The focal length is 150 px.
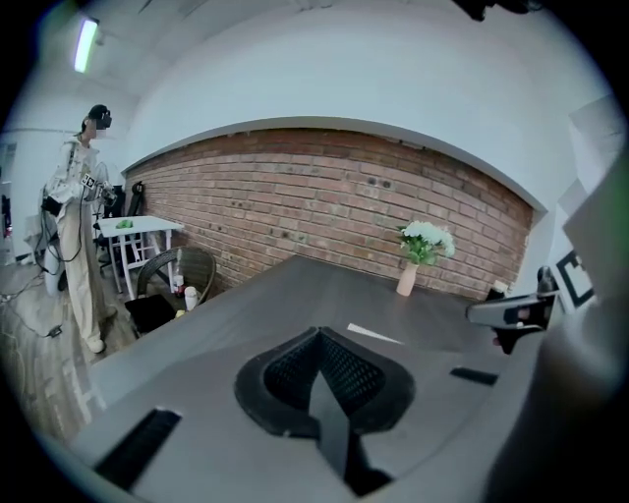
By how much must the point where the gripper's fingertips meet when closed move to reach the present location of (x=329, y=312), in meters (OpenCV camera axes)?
(0.023, 0.099, 0.246)

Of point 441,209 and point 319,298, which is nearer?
point 319,298

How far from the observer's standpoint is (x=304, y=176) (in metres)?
0.721

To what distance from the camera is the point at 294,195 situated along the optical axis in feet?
2.468

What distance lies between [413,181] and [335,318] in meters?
0.699

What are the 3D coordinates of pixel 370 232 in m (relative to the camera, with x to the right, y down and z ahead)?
(0.256, -0.096, 0.693)

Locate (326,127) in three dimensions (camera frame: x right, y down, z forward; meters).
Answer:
(0.046, -0.608, 0.596)

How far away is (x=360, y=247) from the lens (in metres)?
0.717

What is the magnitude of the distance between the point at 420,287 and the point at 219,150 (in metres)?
1.509

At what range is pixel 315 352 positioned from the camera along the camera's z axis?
3.77 inches

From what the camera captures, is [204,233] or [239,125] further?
[204,233]

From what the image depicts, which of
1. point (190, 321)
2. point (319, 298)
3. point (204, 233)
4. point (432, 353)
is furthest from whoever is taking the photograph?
point (204, 233)

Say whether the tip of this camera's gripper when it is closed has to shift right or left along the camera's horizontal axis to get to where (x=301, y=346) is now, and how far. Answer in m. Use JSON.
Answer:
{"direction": "left", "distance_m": 0.018}

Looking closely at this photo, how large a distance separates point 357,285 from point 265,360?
0.528 meters

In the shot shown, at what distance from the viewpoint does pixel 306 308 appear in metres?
0.353

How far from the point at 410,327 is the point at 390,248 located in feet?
1.399

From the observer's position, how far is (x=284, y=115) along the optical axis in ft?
1.798

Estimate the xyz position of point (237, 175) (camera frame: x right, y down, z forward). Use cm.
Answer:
(-50.5, -48.7, 81.4)

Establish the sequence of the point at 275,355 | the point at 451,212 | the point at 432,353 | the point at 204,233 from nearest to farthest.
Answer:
the point at 275,355 < the point at 432,353 < the point at 451,212 < the point at 204,233

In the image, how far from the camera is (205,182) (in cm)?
89.0

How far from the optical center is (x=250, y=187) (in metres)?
0.807

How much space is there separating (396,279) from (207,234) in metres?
1.274

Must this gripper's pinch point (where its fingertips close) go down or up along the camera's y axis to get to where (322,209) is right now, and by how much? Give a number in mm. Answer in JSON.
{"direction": "up", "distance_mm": 267}

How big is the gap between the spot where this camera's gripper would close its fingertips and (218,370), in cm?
19.1

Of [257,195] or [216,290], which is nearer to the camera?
[257,195]

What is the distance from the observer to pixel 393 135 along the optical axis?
0.520 metres

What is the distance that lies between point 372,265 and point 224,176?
107.7 cm
